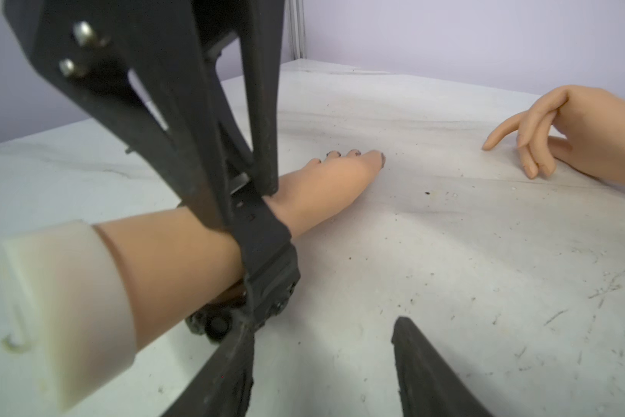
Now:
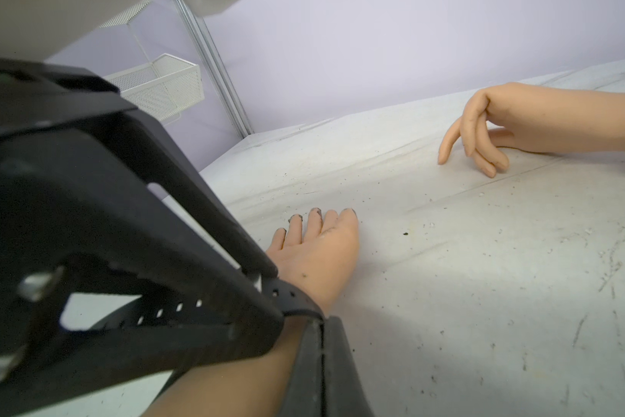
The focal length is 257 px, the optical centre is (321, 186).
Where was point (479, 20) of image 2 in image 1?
[589, 23]
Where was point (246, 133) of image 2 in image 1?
[299, 55]
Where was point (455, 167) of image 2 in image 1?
[497, 157]
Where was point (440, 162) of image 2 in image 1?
[484, 148]
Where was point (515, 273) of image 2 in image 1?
[517, 257]
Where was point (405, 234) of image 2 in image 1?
[426, 193]
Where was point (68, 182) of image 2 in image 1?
moved
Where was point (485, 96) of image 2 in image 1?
[565, 93]
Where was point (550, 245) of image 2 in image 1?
[560, 249]
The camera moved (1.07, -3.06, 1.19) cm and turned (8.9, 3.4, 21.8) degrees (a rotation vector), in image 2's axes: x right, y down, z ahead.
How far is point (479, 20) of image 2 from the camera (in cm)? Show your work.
Same point in image 1: (589, 23)
Lens distortion: small, but non-square pixels can throw off triangulation
Estimated depth ≈ 40.4 cm
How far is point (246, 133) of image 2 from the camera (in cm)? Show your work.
Same point in image 1: (299, 55)
Lens distortion: small, but non-square pixels can throw off triangulation
Estimated depth ≈ 77.0 cm
